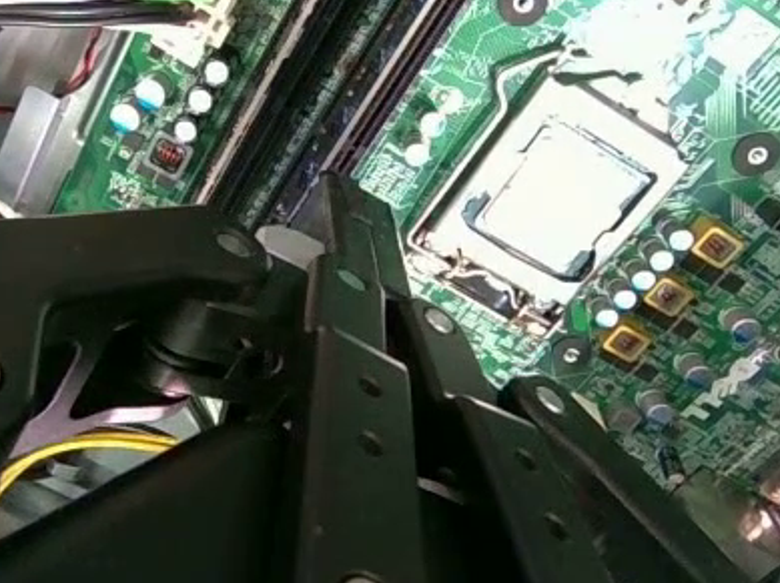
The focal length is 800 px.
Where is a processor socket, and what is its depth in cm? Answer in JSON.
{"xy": [564, 173], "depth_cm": 20.9}
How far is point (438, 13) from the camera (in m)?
0.193
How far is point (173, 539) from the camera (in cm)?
7.1
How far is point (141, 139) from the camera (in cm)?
21.8
